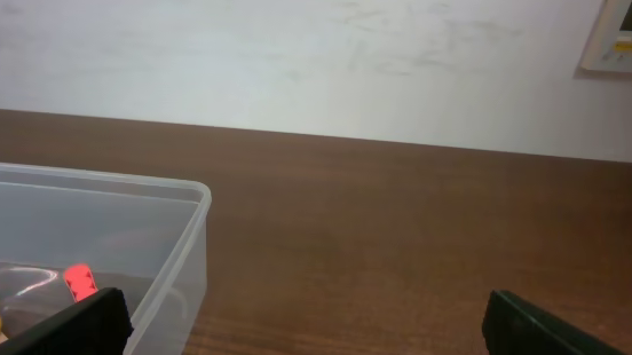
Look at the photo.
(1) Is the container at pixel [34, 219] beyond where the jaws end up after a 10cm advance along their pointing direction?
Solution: yes
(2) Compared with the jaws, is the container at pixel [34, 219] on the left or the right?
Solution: left
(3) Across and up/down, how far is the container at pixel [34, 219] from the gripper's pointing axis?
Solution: left 22.8cm; down 9.6cm
